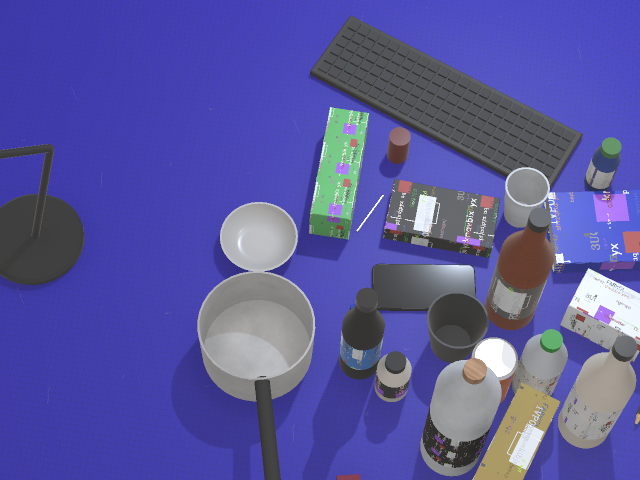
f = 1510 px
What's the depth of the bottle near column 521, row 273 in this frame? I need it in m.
2.11 m
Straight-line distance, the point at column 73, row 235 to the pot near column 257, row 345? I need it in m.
0.33 m
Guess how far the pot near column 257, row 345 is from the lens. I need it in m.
2.26 m
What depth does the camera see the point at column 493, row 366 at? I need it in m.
2.12 m
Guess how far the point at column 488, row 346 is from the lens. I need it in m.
2.14 m
